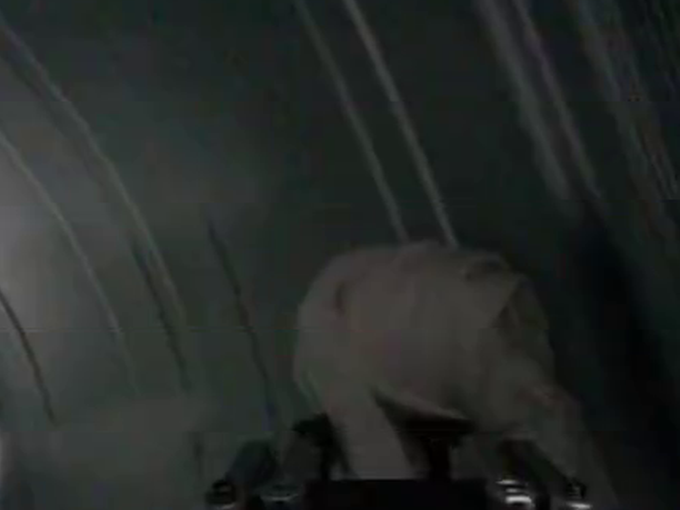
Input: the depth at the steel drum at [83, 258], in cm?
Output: Approximately 21.2 cm.
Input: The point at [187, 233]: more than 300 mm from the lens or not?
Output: Nope
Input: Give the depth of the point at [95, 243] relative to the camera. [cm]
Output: Looks like 21.2 cm.
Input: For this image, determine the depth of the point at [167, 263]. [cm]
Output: Roughly 21.4 cm from the viewpoint.
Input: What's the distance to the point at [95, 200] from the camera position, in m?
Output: That's 0.209 m.
